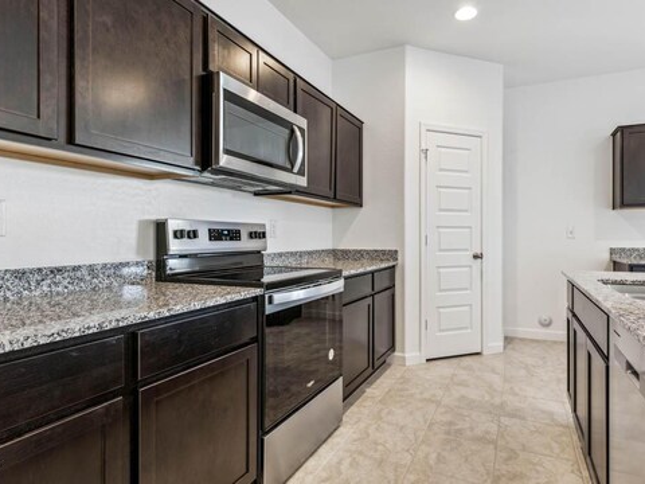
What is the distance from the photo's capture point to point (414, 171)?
3321 millimetres

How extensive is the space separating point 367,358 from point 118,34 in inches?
89.0

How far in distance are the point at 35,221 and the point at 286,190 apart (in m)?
1.28

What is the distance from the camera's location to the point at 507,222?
13.5 feet

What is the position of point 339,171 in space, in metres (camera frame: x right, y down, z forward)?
(0.13, -0.54, 3.04)

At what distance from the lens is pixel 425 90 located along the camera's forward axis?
337 centimetres

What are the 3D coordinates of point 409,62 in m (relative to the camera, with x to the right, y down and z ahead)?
(0.74, -1.51, 3.32)

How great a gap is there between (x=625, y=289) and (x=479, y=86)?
2.33m

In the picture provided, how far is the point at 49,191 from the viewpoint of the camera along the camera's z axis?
1.52 m

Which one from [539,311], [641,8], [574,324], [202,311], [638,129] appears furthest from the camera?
[539,311]

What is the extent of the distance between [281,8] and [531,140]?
2.81 meters

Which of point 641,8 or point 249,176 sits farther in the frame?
point 641,8

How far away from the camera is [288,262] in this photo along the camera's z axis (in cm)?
297

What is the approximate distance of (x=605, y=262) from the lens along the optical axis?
3.76 m

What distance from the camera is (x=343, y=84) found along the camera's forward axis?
11.8 feet

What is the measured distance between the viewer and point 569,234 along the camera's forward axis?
3.89 meters

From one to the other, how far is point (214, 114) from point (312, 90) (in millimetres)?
1080

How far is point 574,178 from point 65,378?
4382mm

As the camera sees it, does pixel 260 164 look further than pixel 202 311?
Yes

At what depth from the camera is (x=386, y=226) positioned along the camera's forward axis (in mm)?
3384

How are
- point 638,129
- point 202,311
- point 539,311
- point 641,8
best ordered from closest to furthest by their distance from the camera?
point 202,311 → point 641,8 → point 638,129 → point 539,311

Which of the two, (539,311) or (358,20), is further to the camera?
(539,311)

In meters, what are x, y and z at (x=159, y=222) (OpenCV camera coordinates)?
(-0.75, -0.09, 1.90)
